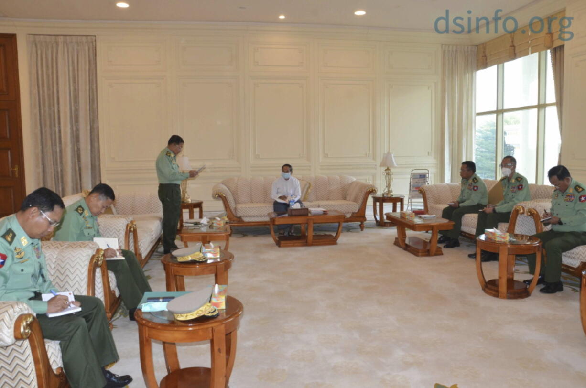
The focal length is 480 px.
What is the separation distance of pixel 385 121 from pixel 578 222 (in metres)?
5.62

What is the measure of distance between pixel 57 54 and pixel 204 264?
6.70 meters

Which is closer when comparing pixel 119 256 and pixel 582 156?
pixel 119 256

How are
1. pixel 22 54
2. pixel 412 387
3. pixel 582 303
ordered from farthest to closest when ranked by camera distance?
1. pixel 22 54
2. pixel 582 303
3. pixel 412 387

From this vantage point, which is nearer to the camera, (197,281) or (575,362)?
(575,362)

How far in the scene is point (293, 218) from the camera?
6590mm

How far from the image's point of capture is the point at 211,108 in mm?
9211

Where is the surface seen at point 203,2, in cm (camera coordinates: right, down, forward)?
(-144, -308, 774)

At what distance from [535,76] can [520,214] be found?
13.3 ft

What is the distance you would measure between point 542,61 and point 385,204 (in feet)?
12.8

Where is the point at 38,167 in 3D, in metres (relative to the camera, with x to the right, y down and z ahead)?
(-4.64, -0.48, 8.80)

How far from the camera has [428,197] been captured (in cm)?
761

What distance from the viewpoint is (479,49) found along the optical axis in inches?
391

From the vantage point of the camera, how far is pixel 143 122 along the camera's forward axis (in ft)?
29.7

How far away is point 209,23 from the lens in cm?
895

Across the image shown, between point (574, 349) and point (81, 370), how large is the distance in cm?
311

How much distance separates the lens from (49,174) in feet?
29.0

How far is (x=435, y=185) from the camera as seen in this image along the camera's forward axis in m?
7.77

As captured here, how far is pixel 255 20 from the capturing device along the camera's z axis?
897 centimetres

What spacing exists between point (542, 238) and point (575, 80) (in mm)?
3571

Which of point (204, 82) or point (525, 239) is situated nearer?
point (525, 239)

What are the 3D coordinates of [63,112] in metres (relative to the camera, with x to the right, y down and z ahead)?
(-4.17, -1.48, 8.73)

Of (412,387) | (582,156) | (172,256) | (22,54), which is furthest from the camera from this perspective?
(22,54)
